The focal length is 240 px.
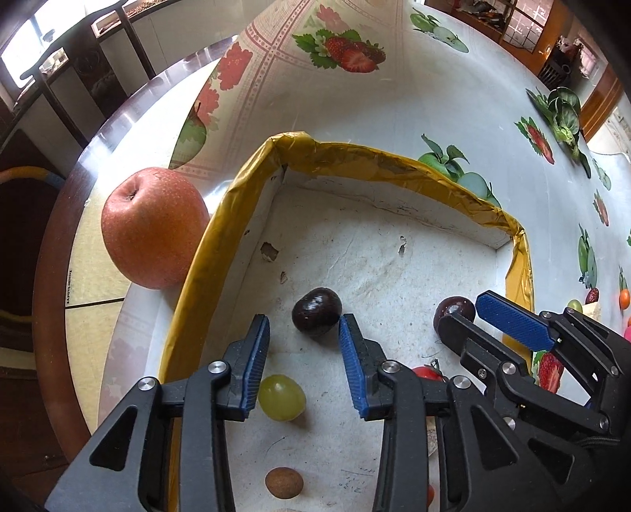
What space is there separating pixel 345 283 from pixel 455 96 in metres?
0.219

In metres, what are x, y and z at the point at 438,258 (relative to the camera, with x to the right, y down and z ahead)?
(0.092, 0.000, 0.149)

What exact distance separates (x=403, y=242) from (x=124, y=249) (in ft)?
0.546

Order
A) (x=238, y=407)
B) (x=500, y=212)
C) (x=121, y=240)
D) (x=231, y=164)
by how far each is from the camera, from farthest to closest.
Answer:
(x=231, y=164)
(x=500, y=212)
(x=121, y=240)
(x=238, y=407)

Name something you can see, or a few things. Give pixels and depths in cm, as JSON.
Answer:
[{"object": "large red apple", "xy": [152, 227], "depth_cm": 10.2}, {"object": "green grape", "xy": [282, 397], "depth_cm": 10.7}, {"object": "dark round plum", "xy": [317, 309], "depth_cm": 12.0}]

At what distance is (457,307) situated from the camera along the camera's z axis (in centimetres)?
11.9

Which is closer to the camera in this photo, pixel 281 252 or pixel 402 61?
pixel 281 252

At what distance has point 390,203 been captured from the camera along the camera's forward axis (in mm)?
153

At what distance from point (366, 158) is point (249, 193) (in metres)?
0.068

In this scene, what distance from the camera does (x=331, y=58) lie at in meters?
0.170

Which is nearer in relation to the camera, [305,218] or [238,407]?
[238,407]

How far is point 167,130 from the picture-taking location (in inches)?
9.67

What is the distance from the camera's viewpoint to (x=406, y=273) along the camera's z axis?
0.480 feet

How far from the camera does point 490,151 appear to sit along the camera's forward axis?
16.0 centimetres

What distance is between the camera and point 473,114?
0.539ft

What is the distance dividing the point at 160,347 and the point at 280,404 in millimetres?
94

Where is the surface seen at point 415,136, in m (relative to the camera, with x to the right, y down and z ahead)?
(0.091, -0.100, 0.165)

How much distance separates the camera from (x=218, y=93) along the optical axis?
0.147 m
